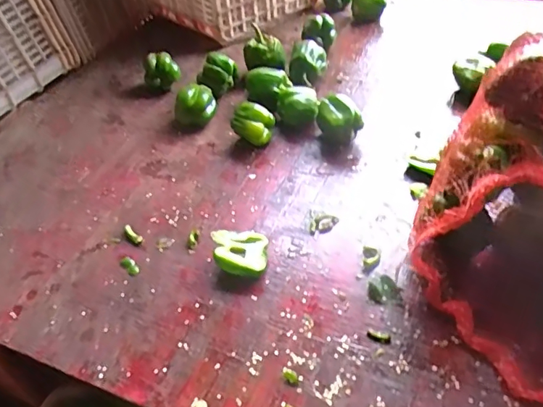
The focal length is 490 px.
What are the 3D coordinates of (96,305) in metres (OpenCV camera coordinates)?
(-0.234, 0.136, 0.638)

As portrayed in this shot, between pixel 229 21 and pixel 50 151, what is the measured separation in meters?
0.52

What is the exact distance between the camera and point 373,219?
28.53 inches

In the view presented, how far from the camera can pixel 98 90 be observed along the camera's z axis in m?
1.09

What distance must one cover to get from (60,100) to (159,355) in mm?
711

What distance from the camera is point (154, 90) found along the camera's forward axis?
103.4 centimetres

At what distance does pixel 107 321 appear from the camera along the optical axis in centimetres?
61.7

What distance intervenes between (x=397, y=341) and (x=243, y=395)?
0.19 m

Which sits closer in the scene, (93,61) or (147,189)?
(147,189)

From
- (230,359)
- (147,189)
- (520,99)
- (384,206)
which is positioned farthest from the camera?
(147,189)

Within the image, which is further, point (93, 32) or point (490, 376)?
point (93, 32)

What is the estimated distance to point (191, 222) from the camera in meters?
0.74

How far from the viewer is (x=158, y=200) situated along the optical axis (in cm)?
79.7

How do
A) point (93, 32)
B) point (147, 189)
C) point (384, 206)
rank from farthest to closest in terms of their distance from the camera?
point (93, 32)
point (147, 189)
point (384, 206)

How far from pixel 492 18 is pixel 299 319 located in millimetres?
980

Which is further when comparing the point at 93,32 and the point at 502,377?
the point at 93,32

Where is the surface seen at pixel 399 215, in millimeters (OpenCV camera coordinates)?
(187, 18, 724)

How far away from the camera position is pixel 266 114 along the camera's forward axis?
2.775 ft

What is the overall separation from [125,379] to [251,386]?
14.7cm

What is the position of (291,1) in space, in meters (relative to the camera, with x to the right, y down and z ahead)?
(0.051, -0.512, 1.234)

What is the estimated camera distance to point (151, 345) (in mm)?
582

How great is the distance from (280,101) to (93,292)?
0.48m

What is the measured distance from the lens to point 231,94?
1.00 meters
